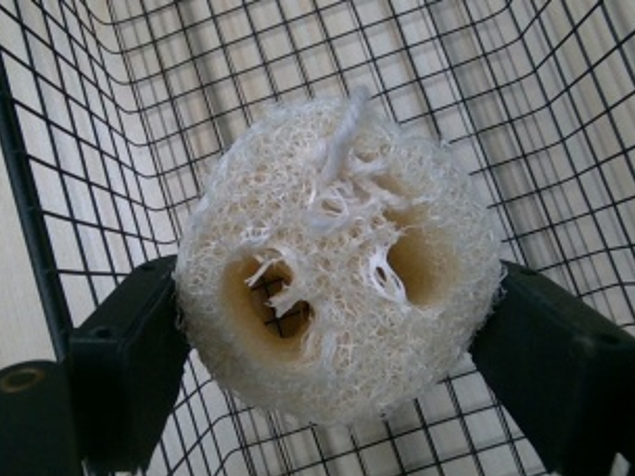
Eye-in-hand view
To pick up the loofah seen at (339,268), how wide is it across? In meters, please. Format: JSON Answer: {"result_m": 0.051}
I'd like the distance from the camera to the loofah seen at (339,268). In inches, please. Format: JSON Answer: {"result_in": 2.8}
